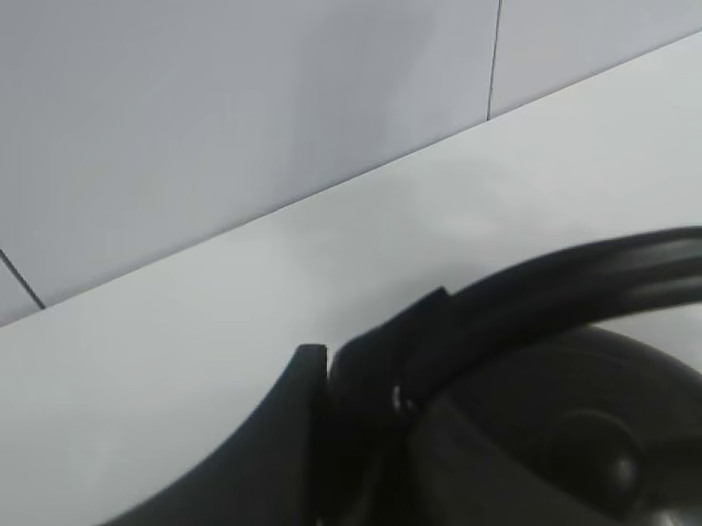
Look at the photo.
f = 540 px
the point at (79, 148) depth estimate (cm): 34.2
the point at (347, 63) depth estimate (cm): 39.9
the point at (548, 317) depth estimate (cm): 7.4
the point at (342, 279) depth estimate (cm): 39.1
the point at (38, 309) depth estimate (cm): 40.1
